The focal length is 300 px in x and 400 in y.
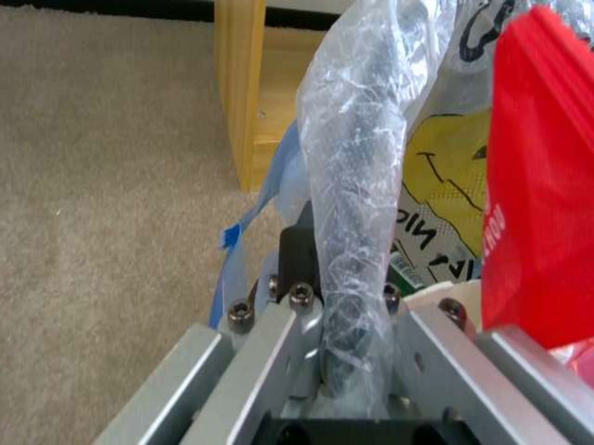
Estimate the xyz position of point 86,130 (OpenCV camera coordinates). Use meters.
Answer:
(-0.437, -0.140, 0.617)

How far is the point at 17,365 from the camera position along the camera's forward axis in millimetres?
372

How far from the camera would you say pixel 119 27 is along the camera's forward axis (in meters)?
0.86

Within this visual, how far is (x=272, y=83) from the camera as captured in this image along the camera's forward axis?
2.267 feet

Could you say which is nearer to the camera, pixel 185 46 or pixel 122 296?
pixel 122 296

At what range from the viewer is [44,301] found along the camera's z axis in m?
0.42

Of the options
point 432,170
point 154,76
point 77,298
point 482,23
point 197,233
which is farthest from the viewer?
point 154,76

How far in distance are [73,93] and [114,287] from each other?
429 millimetres

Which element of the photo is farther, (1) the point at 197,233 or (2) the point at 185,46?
(2) the point at 185,46

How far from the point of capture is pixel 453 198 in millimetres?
235

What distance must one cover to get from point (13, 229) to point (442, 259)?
606mm

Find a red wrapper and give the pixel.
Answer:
[538, 185]

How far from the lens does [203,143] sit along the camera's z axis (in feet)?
2.19

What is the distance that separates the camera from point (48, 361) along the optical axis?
15.00 inches

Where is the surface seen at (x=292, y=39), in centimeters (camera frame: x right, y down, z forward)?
(-2.0, -37.8, 84.3)

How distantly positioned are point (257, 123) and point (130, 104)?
322 millimetres

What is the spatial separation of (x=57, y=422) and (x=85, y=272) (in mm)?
163

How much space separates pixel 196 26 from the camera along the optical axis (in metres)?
0.96
